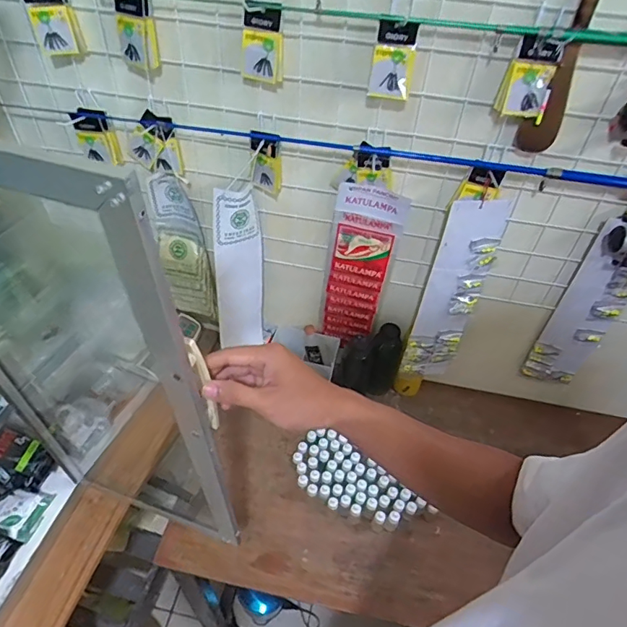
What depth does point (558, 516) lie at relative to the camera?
0.359 meters

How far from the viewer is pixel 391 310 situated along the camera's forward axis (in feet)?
3.159

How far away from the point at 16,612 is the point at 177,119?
2.470 ft

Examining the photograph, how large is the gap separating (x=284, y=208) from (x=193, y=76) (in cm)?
24.6

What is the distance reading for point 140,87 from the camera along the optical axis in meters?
0.725

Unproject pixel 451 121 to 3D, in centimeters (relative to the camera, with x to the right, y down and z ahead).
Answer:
(19.1, -26.5, 66.7)

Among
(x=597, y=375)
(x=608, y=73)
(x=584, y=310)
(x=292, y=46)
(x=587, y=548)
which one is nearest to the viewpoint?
(x=587, y=548)

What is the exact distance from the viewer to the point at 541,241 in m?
0.772

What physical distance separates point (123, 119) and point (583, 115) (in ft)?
2.181

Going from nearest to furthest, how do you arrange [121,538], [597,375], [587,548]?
[587,548] < [597,375] < [121,538]

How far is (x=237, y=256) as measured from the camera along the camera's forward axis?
85.4cm

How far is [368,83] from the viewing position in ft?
2.126

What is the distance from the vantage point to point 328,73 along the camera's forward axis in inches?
25.95

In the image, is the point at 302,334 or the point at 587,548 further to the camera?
the point at 302,334

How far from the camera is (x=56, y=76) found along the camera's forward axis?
74.0 centimetres

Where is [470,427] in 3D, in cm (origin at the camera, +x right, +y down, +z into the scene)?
(33.3, 24.1, 102.8)

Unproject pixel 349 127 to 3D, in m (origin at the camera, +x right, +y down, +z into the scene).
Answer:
(0.054, -0.275, 0.712)

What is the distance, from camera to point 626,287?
769 mm

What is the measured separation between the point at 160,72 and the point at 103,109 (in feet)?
0.400

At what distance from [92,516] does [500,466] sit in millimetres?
643

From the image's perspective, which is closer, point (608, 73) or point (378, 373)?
point (608, 73)

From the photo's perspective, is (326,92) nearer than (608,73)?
No

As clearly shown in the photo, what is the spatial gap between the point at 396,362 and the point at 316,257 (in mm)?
292
